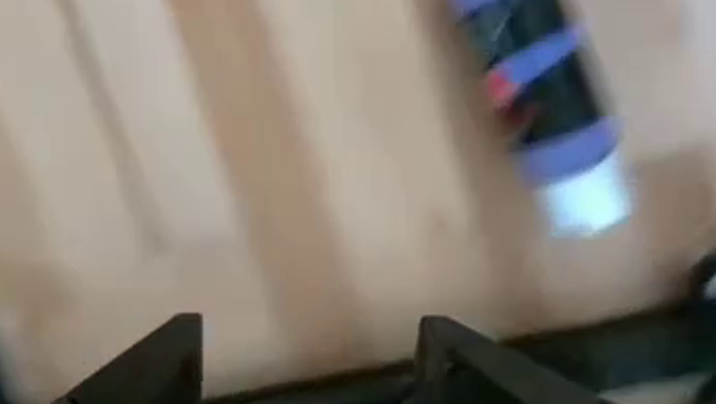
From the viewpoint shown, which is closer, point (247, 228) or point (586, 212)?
point (586, 212)

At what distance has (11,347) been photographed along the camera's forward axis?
30.1 cm

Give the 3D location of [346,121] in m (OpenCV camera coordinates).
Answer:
(-0.006, -0.031, 0.267)

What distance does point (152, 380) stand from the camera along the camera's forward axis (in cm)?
7.5

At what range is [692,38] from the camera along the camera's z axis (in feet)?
0.83

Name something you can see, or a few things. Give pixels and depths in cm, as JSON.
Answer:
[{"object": "blue bottle", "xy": [539, 81], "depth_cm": 23.1}]

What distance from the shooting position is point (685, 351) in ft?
0.86

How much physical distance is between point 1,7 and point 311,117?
13.8 centimetres

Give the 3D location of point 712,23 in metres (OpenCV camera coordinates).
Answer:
(0.119, -0.060, 0.253)

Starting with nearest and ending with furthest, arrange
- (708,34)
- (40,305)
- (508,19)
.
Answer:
(508,19), (708,34), (40,305)

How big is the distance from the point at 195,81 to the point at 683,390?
218mm

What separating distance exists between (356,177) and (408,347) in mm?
76

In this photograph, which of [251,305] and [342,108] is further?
[251,305]

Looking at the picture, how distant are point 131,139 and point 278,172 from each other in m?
0.06

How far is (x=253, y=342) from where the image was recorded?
29.2 cm

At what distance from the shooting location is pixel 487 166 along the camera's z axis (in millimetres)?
268

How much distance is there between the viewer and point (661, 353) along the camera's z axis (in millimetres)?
262

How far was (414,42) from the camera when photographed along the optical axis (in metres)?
0.26
